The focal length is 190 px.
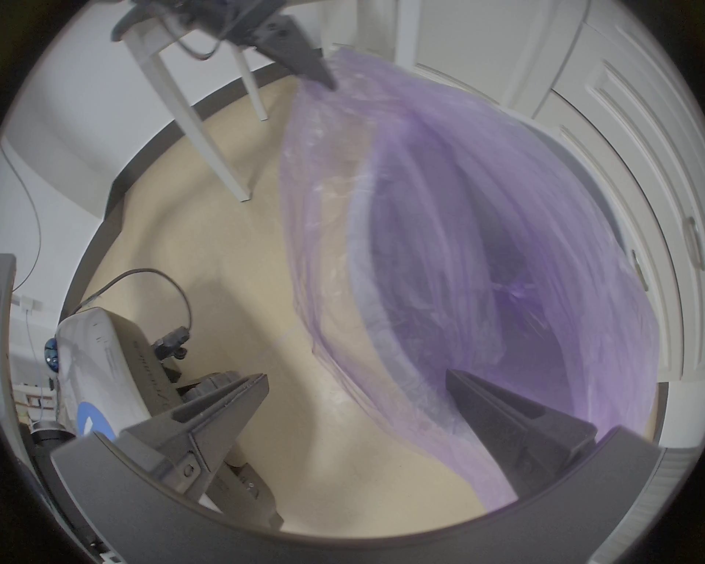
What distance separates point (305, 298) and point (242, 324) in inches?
5.06

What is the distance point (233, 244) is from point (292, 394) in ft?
1.04

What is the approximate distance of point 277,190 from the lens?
39.1 cm

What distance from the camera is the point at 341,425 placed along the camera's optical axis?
0.26 metres

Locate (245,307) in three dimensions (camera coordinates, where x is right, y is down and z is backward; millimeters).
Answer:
(-198, 47, -322)

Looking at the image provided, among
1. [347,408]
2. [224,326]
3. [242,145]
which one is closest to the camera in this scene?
[347,408]

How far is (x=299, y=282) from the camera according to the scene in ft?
1.09

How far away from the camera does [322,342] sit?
0.30 metres

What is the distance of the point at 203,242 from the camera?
366 mm

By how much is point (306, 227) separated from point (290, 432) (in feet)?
1.22

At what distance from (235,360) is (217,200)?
38.5 cm

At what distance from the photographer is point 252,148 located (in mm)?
444

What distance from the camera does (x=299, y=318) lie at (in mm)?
315

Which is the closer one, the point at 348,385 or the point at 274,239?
the point at 348,385

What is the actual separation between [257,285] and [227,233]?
15.6 cm

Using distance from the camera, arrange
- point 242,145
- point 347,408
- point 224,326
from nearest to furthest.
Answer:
point 347,408 < point 224,326 < point 242,145

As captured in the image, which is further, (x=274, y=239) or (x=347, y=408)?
(x=274, y=239)

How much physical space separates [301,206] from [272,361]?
0.30m

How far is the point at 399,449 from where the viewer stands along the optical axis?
0.813 feet

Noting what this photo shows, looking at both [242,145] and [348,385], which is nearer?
[348,385]

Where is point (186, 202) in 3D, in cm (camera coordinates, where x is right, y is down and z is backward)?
(-47.1, -22.7, -40.9)

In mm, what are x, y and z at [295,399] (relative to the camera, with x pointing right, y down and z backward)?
(-93, 193, -277)

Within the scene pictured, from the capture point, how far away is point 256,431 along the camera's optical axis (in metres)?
0.26
